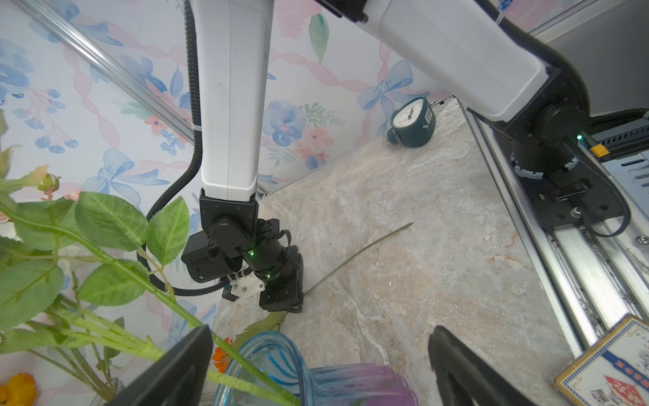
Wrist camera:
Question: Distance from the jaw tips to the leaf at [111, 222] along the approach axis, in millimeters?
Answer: ~90 millimeters

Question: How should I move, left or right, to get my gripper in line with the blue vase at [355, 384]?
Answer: right

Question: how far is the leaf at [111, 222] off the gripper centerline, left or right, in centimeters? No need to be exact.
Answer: left by 16 centimeters

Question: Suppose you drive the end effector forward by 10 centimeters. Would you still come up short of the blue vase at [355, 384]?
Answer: no

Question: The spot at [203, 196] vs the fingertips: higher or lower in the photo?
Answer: higher

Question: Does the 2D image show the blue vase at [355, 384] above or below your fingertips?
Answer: below

